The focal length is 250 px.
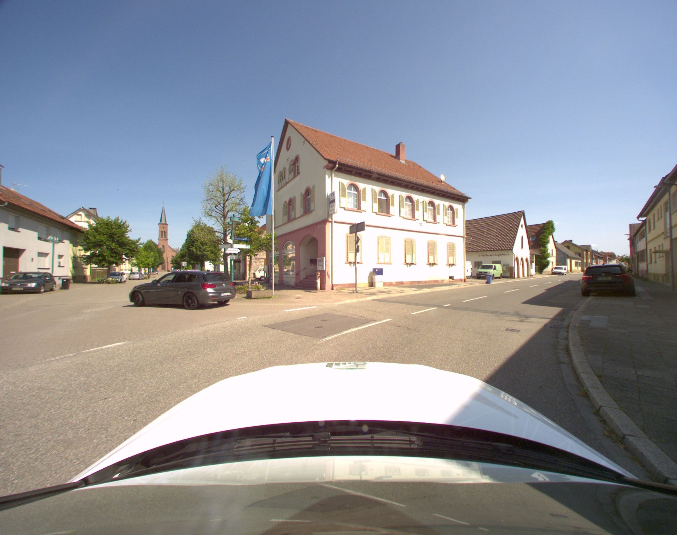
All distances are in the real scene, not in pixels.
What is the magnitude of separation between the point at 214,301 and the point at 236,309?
0.85m

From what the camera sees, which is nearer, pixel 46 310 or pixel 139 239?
pixel 46 310

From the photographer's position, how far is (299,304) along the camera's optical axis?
11122 millimetres

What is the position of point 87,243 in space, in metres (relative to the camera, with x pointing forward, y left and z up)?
(30.37, 30.66, 2.71)

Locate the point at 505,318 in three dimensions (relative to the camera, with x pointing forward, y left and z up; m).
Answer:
(7.80, -4.98, -1.59)

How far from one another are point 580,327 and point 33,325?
14.3 metres

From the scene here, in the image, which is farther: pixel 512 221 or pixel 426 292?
pixel 512 221

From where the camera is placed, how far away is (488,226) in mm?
40309

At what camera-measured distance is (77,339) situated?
565 centimetres

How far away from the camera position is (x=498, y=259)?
35.9 m

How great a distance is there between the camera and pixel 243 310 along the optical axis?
9543 millimetres

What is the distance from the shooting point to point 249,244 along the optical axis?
15.4 m

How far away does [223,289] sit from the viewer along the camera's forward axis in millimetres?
9508

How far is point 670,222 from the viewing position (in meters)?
17.2

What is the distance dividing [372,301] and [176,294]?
8.02 meters

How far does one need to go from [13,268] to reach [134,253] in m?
13.1

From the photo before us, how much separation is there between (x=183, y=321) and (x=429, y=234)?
1977 centimetres

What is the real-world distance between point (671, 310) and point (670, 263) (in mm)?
11515

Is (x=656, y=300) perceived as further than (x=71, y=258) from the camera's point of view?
No

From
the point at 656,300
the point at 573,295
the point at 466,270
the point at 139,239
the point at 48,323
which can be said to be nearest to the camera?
the point at 48,323

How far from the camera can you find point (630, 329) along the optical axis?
5.66 meters

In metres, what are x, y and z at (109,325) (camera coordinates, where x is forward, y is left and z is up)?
(6.98, 6.44, -1.61)

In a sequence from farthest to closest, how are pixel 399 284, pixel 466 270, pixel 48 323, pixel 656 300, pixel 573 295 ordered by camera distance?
pixel 466 270 > pixel 399 284 > pixel 573 295 > pixel 656 300 > pixel 48 323
